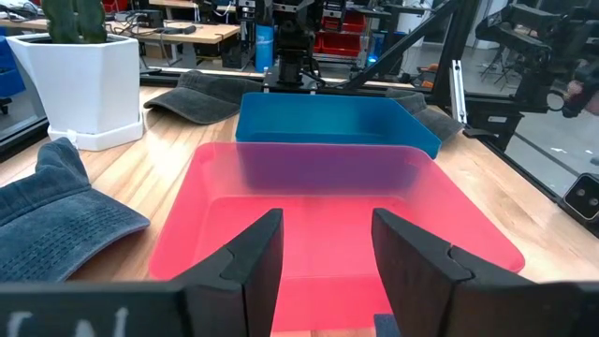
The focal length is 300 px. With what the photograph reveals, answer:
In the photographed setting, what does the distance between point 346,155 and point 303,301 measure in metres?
0.172

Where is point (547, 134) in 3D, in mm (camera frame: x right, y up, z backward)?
(2398, 366, -2922)

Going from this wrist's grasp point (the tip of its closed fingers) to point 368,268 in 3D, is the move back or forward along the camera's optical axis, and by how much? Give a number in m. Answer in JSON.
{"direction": "forward", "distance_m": 0.176}

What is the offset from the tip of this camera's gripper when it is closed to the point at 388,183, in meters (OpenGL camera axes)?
(0.098, 0.005, -0.268)

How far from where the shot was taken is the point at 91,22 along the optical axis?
0.401m

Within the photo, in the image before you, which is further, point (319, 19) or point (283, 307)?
point (319, 19)

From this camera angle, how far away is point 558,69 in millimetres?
643

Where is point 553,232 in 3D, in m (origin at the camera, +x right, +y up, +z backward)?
(0.296, -0.071, -0.353)

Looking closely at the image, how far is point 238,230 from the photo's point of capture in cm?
31.4

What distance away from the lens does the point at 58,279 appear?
0.215m

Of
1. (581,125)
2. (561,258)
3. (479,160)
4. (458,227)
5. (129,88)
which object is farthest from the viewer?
(581,125)

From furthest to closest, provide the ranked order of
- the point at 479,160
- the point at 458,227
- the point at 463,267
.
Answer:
the point at 479,160 > the point at 458,227 > the point at 463,267

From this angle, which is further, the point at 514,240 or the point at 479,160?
the point at 479,160

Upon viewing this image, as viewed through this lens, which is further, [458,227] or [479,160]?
[479,160]

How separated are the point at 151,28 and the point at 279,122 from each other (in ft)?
7.295

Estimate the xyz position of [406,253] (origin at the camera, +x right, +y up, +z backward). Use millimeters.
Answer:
(27, -21, -78)

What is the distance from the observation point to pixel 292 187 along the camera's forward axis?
1.211 feet

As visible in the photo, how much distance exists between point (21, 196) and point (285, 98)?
1.148 feet

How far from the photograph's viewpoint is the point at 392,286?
0.290ft

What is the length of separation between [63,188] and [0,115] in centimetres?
323.4

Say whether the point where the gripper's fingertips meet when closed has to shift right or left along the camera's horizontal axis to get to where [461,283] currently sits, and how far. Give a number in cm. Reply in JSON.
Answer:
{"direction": "right", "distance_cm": 2.1}

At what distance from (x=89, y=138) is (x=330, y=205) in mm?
353

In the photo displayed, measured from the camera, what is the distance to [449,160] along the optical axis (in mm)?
497

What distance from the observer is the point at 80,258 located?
22.5 centimetres

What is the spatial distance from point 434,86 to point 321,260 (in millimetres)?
631

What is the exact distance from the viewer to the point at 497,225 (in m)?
0.358

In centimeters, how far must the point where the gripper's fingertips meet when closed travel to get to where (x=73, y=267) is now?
21.6
